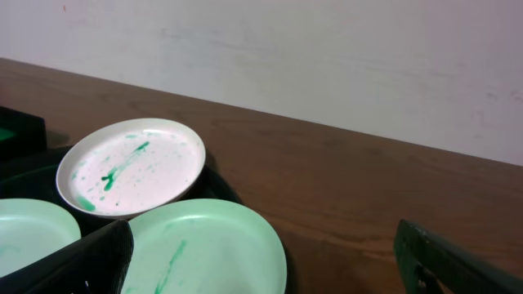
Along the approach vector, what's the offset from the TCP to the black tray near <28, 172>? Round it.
Roughly 23 cm ahead of the tips.

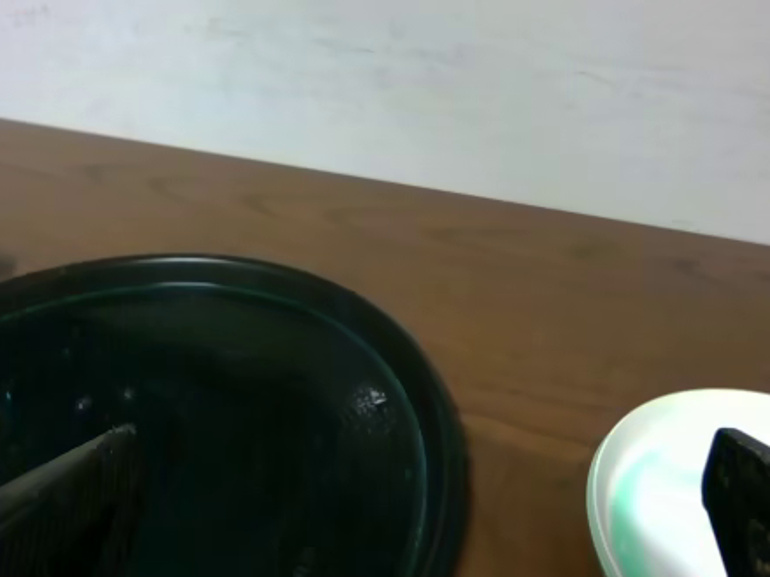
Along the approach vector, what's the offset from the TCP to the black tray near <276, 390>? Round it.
Roughly 21 cm ahead of the tips.

